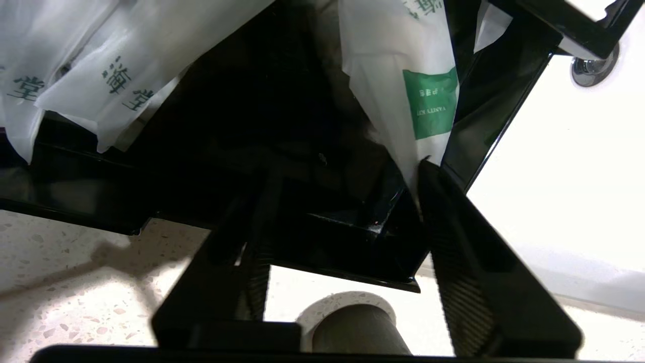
Q1. The spot at column 109, row 278 is it farther from camera than the spot at column 590, row 26?
A1. Yes.

Q2. Is the camera more than 10 centimeters away from the spot at column 399, row 319?
A2. Yes.

Q3. Checking: how far is the spot at column 36, row 204 from my camera right now in cm?
A3. 11.0 centimeters.

Q4. please estimate depth for the spot at column 403, row 269
(in cm)
A4. 16.8 centimeters.

Q5. What's the distance from my viewpoint to the spot at column 60, row 280 in cm?
A5. 17.8 centimeters.

